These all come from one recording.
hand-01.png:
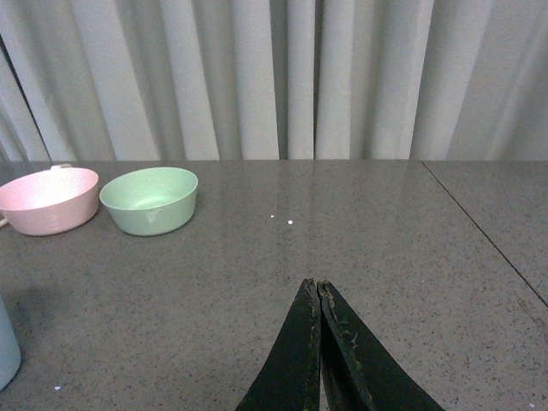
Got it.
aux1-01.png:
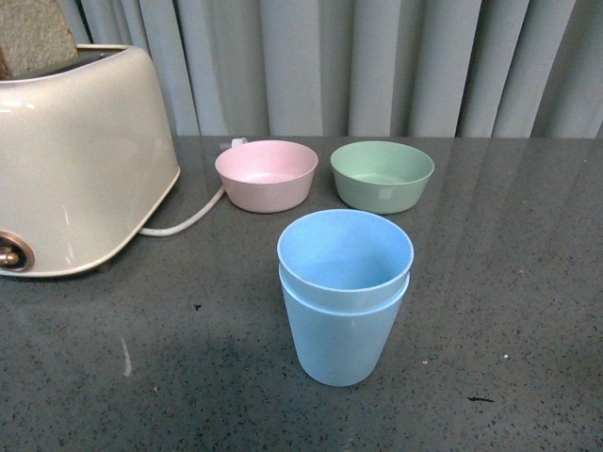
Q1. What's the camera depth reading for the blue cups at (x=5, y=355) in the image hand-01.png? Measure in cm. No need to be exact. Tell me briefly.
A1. I'd estimate 24 centimeters.

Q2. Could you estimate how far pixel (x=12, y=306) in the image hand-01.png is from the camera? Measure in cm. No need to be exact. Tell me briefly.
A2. 32 centimeters or so.

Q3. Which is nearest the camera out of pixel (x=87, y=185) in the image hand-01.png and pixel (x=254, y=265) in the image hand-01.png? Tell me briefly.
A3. Pixel (x=254, y=265) in the image hand-01.png is the nearer one.

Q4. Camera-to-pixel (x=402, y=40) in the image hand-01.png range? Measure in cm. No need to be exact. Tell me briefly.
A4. I'd say 53 centimeters.

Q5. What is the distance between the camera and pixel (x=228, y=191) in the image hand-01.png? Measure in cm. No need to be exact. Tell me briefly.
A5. I'd estimate 52 centimeters.

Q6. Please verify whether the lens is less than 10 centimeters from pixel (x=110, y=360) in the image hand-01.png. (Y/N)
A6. N.

